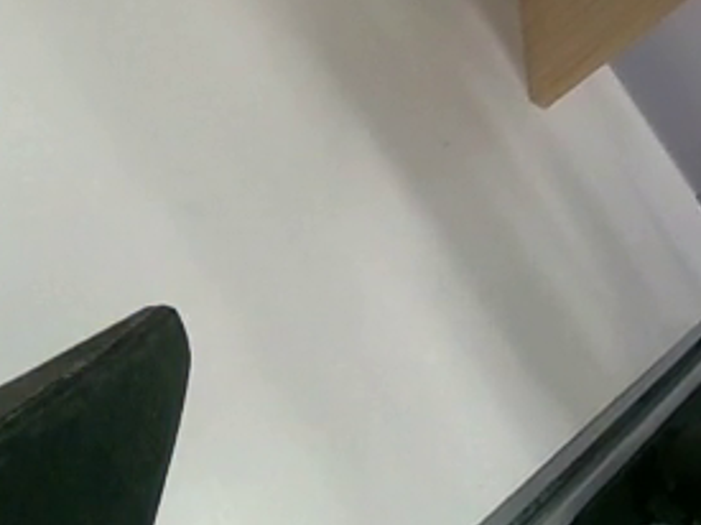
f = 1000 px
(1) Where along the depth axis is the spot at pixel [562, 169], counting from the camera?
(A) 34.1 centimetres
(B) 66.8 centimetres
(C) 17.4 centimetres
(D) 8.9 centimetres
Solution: B
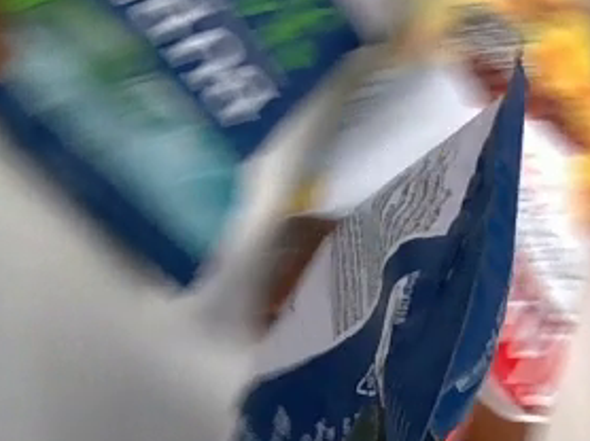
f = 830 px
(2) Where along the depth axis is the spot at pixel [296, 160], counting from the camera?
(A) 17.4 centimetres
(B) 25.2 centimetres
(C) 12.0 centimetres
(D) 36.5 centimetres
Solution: D
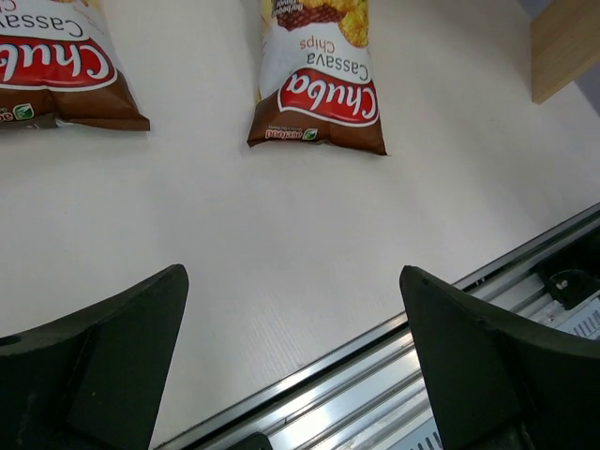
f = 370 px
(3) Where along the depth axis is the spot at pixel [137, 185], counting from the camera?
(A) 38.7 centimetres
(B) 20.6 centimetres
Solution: A
